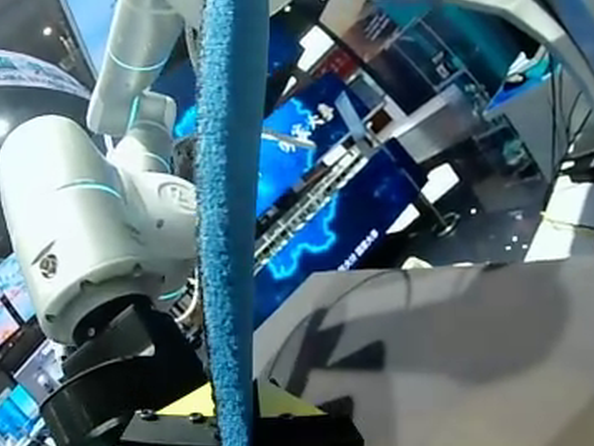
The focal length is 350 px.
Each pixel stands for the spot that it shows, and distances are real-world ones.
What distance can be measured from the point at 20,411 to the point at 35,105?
4.67 metres

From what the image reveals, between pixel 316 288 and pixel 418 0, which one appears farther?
pixel 316 288

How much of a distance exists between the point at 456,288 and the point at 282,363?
341 mm

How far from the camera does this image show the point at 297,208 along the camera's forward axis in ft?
8.46

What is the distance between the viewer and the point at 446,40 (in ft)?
5.77

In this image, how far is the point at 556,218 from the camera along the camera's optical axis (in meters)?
0.63

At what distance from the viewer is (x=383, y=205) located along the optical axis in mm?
2652

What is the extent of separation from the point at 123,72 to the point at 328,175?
89.17 inches

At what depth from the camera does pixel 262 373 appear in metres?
0.61

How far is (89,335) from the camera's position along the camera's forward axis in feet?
0.58

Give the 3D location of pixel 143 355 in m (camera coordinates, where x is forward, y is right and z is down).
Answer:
(0.157, -0.077, 0.067)

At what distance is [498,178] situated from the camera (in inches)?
87.06

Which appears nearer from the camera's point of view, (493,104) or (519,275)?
(519,275)

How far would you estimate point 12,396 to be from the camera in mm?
3631

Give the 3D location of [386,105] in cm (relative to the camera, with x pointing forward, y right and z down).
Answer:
(395.9, 108.7, -140.1)

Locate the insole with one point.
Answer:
(233, 152)

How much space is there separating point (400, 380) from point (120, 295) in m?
0.28

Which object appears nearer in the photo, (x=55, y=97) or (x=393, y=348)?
(x=393, y=348)
